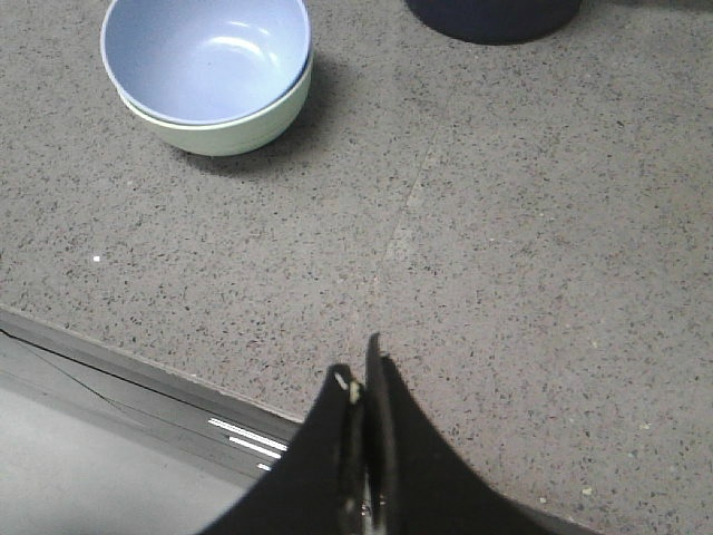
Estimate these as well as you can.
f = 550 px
Question: What's the camera depth reading for the spot at pixel x=506, y=320? A rough figure will do.
Answer: The camera is 0.32 meters from the spot at pixel x=506, y=320.

Question: What is the distance between the spot at pixel x=139, y=44 and the spot at pixel x=506, y=320, measured point to point? A rough figure will do.
Answer: That's roughly 0.30 meters.

Question: How far into the scene is the spot at pixel x=622, y=155, counting from the camera? A rough figure will do.
Answer: 0.38 meters or so.

Question: What distance is the spot at pixel x=449, y=255 from the camera at? A rough figure will do.
Answer: Somewhere near 0.35 meters.

Question: From the spot at pixel x=171, y=85, how far is the spot at pixel x=491, y=272? A rough figure will do.
Answer: Just about 0.26 meters.

